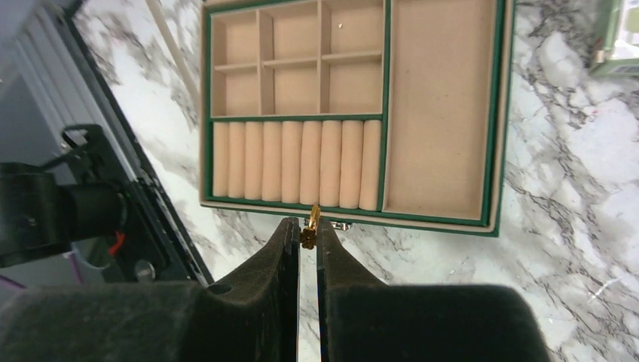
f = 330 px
> What's the camera depth reading for the spot at pixel x=625, y=268?
223 mm
> What's nearer the camera in this picture, the spot at pixel x=359, y=142 or the spot at pixel x=25, y=37?
The spot at pixel x=359, y=142
> What is the direct line distance between the spot at pixel x=25, y=37 and the spot at pixel x=609, y=340?
715 mm
> Assess if the spot at pixel x=411, y=115 is at a larger distance from the camera than the spot at pixel x=131, y=230.
No
